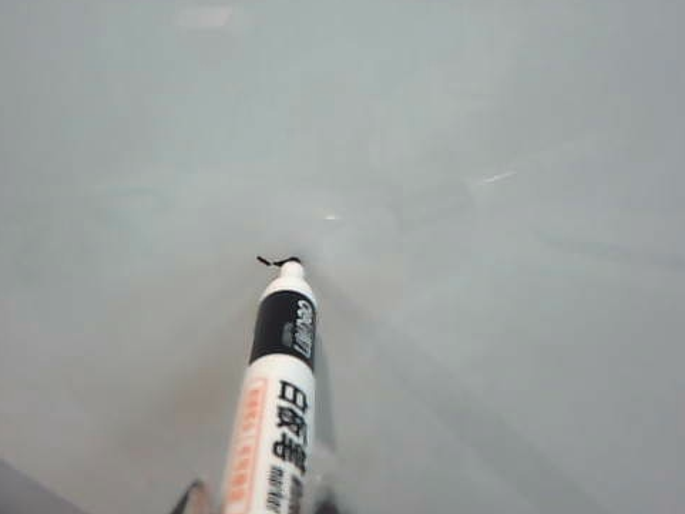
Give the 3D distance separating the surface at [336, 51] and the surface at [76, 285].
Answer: The Euclidean distance from the surface at [336, 51] to the surface at [76, 285] measures 16.1 centimeters.
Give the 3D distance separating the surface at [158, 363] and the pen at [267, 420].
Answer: The Euclidean distance from the surface at [158, 363] to the pen at [267, 420] measures 15.1 centimeters.
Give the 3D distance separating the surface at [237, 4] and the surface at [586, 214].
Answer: The Euclidean distance from the surface at [237, 4] to the surface at [586, 214] measures 10.2 centimeters.
